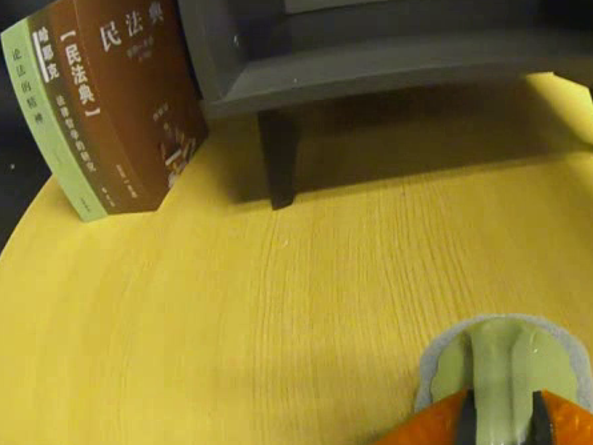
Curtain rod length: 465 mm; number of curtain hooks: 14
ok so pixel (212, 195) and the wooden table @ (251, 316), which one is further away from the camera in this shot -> Pixel (212, 195).
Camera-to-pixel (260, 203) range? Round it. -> Roughly 17 in.
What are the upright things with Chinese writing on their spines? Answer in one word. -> Books
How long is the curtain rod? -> 465 mm
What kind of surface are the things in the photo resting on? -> They are resting on a yellowish surface with a wood grain.
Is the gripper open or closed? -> It's hard to tell, because only part of the gripper shows at the bottom edge.
